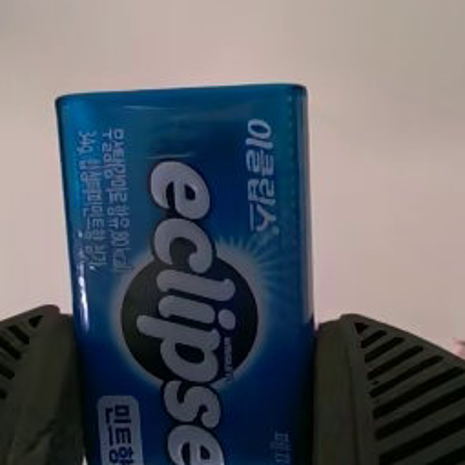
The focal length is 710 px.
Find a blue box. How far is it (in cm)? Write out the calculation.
Pixel: (185, 183)
Endpoints: (74, 331), (313, 319)
Span in pixels = √((313 − 74)² + (331 − 319)²) = 239 px
Actual span ≈ 3.8 cm
Depth = focal length × actual span / span in pixels = 710 × 3.8 / 239 = 11.3 cm
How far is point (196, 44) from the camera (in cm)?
26.9
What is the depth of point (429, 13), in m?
0.276
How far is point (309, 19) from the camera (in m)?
0.272
